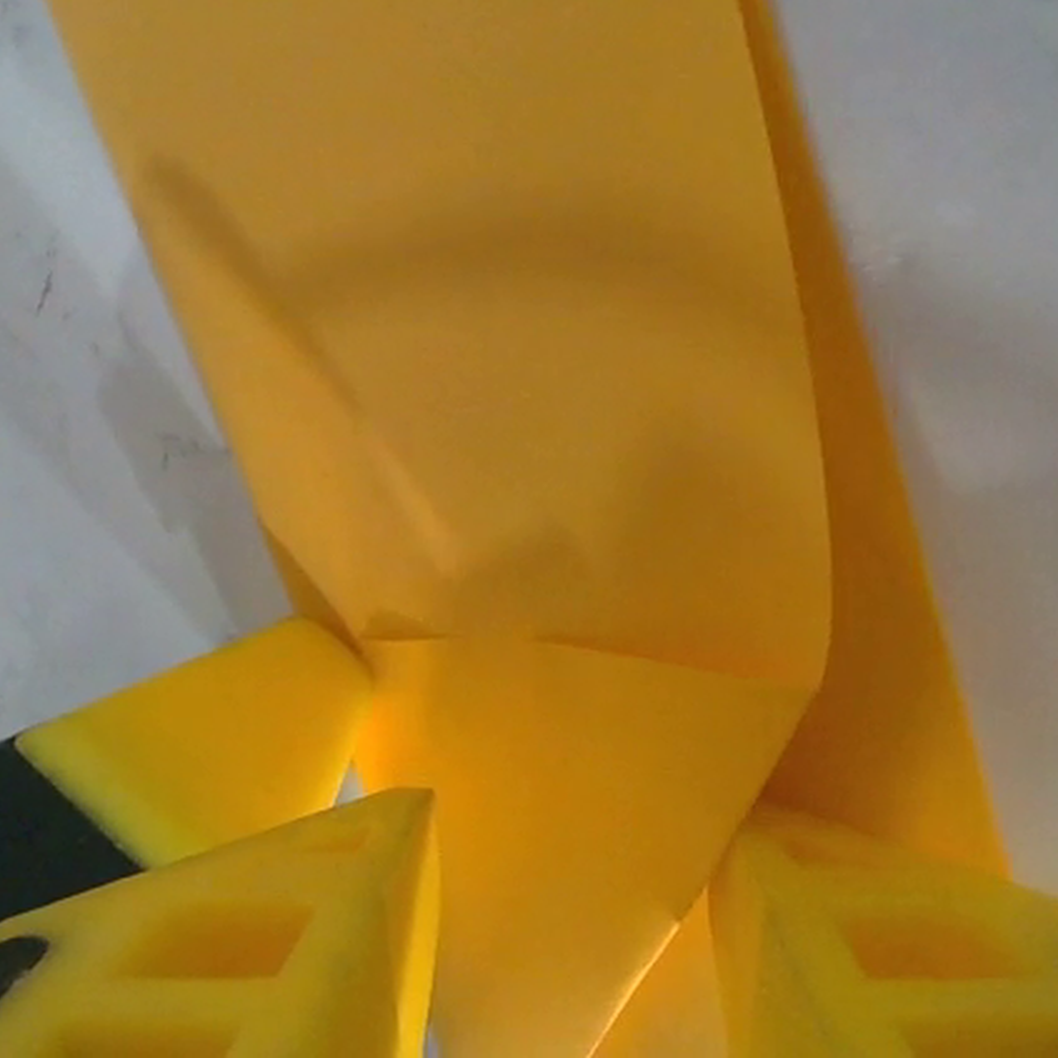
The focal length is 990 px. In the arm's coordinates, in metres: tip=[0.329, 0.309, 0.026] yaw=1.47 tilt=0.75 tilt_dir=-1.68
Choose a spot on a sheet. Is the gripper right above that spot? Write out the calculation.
Sheet: pixel (476, 308)
Where the gripper would land: (633, 801)
Error right in the picture ≈ -0.023 m
Error up in the picture ≈ 0.046 m
Picture right, in the arm's axes = (cos(yaw), sin(yaw)) = (cos(1.47), sin(1.47)) = (0.101, 0.995)
Picture up, in the arm's axes = (-sin(yaw), cos(yaw)) = (-0.995, 0.101)
Move = error right × picture right + error up × picture up = -0.023 × (0.101, 0.995) + 0.046 × (-0.995, 0.101) = (-0.048, -0.018) m
Goal = tip + move = (0.329, 0.309) + (-0.048, -0.018) = (0.281, 0.291) m
Distance to move = √((-0.048)² + (-0.018)²) = 0.051 m
Lined up (within 0.02 m)? 0.051 ≥ 0.02, so no
